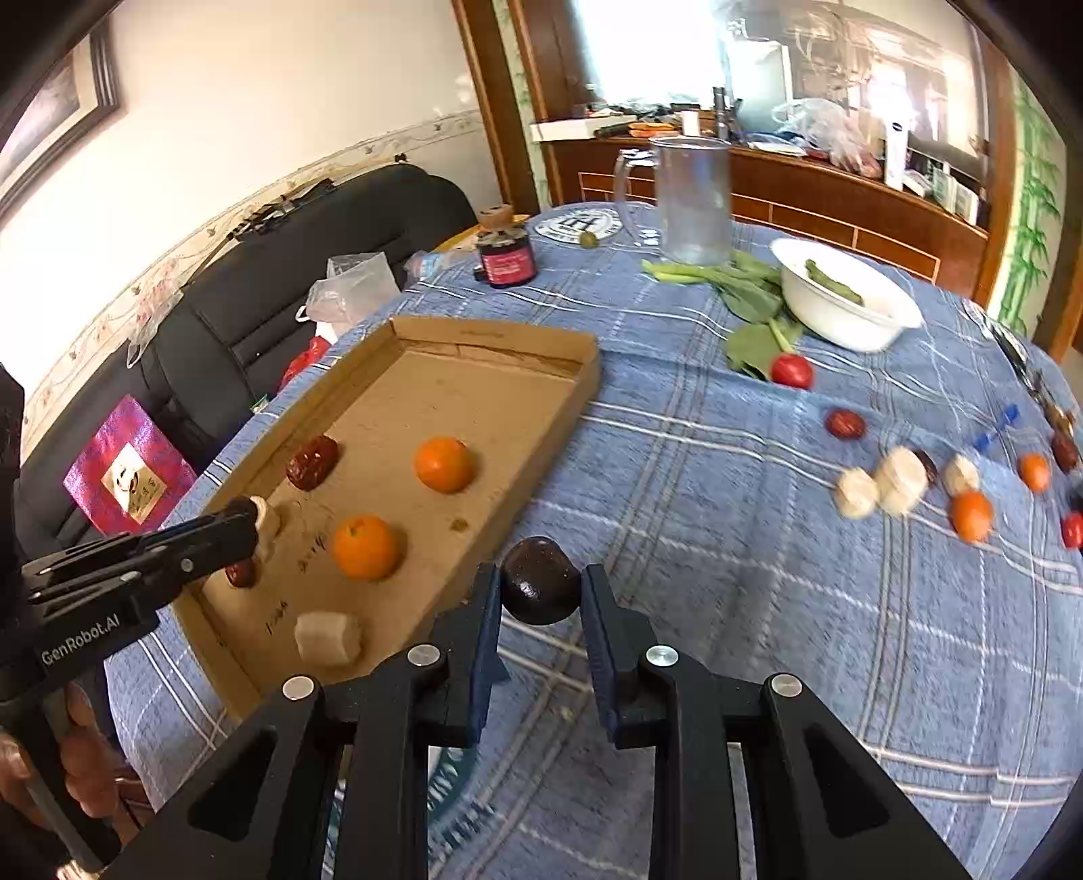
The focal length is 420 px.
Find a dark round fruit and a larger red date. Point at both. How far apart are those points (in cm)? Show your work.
Dark round fruit: pixel (540, 589), depth ≈ 11.6 cm
Larger red date: pixel (312, 461), depth ≈ 26.6 cm
Offset in the image plane ≈ 16.5 cm
Depth offset = 26.6 - 11.6 = 15.0 cm
Total distance = √(offset in the image plane² + depth offset²) = √(16.5² + 15.0²) = 22.3 cm
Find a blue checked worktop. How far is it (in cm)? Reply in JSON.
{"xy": [745, 610], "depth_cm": 17.0}
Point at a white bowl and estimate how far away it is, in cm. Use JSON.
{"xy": [847, 319], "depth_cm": 24.0}
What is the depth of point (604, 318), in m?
0.339
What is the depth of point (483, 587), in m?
0.106
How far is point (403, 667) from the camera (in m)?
0.073
